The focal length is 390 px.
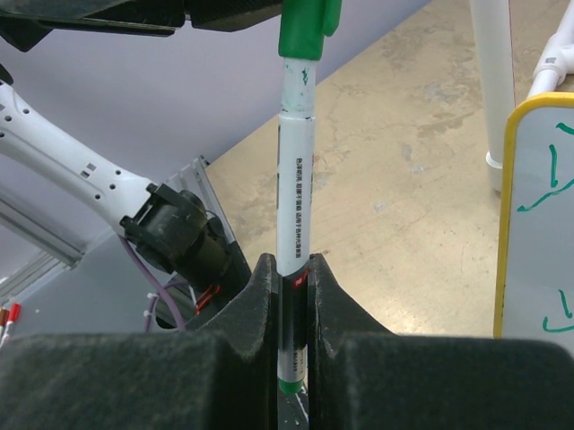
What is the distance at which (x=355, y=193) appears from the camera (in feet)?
1.67

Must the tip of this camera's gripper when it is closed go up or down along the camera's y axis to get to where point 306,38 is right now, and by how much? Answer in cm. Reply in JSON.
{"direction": "up", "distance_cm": 6.9}

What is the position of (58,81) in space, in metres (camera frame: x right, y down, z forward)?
(-0.346, -0.203, 0.599)

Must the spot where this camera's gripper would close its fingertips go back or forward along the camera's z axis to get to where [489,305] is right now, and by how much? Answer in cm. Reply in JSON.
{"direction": "forward", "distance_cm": 19.6}

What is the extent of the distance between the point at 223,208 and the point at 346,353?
608 millimetres

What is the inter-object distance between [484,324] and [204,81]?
1.858 feet

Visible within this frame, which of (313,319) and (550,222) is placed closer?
(313,319)

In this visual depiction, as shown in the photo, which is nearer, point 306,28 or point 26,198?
point 306,28

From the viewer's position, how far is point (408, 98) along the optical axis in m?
0.58

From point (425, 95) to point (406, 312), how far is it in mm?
337

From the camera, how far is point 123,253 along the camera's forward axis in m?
0.68

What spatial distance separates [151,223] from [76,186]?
0.09 metres

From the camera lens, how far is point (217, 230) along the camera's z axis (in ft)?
1.82

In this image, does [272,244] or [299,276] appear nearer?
[299,276]

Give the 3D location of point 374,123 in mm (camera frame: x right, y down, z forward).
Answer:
(130, -136, 577)

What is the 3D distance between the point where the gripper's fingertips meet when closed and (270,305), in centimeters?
4.7

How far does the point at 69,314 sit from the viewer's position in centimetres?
64.8

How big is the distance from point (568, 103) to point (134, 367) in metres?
0.21

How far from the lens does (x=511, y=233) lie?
235mm

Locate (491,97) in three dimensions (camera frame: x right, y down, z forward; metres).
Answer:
(0.168, -0.097, 0.316)

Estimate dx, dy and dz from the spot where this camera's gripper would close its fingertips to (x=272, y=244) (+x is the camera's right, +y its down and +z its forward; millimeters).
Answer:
(-22, 11, 379)

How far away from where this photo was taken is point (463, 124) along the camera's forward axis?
1.613ft

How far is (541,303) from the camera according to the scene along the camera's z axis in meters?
0.25

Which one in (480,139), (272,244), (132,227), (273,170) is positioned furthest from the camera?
(273,170)

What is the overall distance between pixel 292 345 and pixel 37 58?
662mm

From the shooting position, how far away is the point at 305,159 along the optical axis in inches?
4.06

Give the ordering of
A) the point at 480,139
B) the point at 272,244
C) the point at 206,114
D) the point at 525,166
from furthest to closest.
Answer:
the point at 206,114 → the point at 272,244 → the point at 480,139 → the point at 525,166
